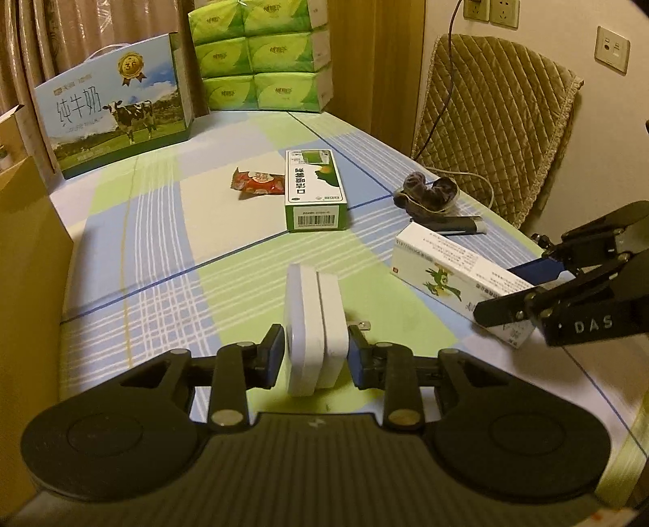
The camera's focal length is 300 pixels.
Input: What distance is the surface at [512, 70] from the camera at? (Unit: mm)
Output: About 491 mm from the camera.
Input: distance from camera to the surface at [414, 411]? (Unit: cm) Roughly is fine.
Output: I'd estimate 6 cm.
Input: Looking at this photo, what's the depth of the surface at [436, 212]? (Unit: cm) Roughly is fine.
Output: 29 cm, roughly.
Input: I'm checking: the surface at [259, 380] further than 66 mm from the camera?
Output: Yes.
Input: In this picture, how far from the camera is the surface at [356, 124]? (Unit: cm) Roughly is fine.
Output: 80 cm.
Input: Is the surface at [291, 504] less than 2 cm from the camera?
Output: No.
